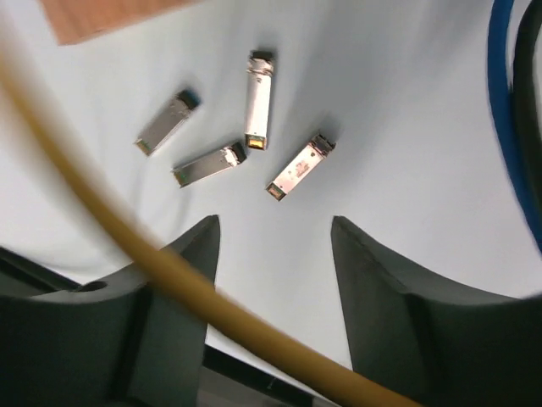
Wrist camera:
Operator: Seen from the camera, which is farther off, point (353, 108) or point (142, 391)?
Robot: point (353, 108)
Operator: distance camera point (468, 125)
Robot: 17.1 cm
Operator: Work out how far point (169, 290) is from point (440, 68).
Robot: 16.2 cm
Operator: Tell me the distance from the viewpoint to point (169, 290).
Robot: 8.2 cm
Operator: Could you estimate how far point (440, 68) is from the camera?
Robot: 16.2 cm
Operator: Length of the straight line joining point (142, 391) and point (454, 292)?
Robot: 6.9 cm
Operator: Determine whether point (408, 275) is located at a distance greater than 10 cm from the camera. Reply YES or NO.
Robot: NO
